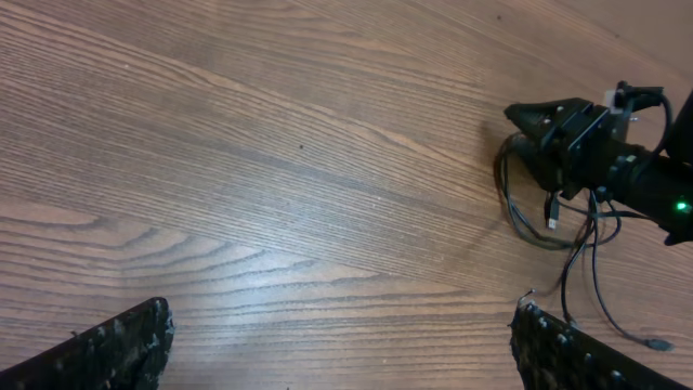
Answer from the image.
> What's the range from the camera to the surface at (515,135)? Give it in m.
0.487 m.
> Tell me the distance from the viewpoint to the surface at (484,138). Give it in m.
0.466 m.
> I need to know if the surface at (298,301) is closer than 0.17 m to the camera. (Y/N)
N.
